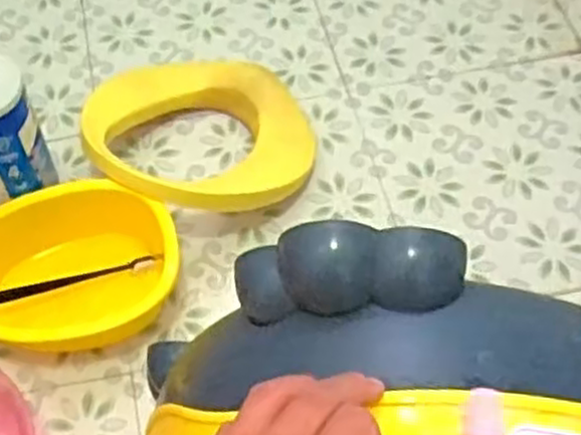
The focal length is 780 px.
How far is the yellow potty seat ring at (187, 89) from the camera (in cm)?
82.8
